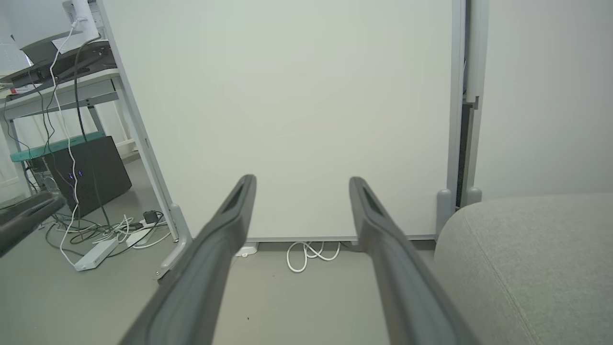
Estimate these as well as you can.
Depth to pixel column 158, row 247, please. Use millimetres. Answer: The camera is separated from pixel column 158, row 247 by 1123 mm.
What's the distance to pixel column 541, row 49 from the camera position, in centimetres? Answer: From the lens, pixel column 541, row 49 is about 52 cm away.
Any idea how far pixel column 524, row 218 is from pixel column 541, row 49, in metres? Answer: The distance of pixel column 524, row 218 from pixel column 541, row 49 is about 0.45 m.
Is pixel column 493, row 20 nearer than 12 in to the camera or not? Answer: No
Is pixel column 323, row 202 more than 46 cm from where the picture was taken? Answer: Yes
